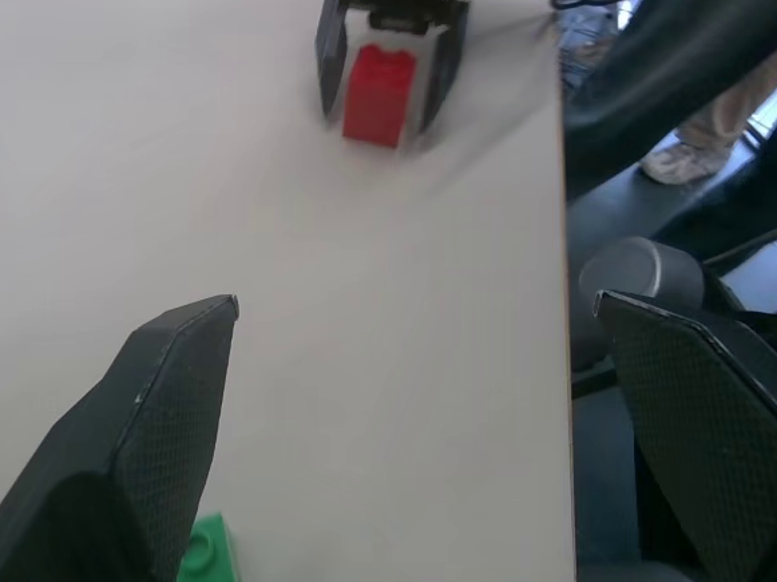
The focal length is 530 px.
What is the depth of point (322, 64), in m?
0.290
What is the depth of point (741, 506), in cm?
6.4
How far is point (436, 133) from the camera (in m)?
0.306
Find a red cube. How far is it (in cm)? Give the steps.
Location: (381, 75)
Endpoints: (368, 141), (386, 52)
Size in pixels = sqrt((386 - 368)^2 + (141 - 52)^2) = 91 px
Actual size ≈ 4.8 cm
Distance = focal length * actual size / size in pixels = 530 * 4.8 / 91 = 28.0 cm
